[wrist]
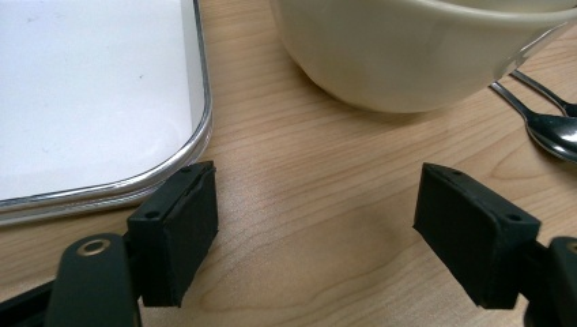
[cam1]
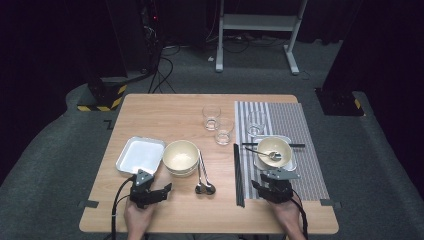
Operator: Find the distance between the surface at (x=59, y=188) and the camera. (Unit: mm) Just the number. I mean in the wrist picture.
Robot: 100
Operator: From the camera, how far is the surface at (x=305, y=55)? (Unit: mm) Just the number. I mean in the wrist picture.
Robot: 120
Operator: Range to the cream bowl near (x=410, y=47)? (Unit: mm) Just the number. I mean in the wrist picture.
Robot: 86
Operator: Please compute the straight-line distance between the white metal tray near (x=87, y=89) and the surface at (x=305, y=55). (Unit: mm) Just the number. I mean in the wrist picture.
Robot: 91
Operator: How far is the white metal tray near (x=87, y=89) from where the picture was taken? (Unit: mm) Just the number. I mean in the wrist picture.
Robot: 122
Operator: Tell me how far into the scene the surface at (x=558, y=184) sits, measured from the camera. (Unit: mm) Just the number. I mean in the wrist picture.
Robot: 131
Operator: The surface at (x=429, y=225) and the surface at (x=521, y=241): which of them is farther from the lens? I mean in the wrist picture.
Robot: surface at (x=429, y=225)
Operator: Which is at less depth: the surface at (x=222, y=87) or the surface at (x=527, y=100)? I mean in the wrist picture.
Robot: surface at (x=222, y=87)
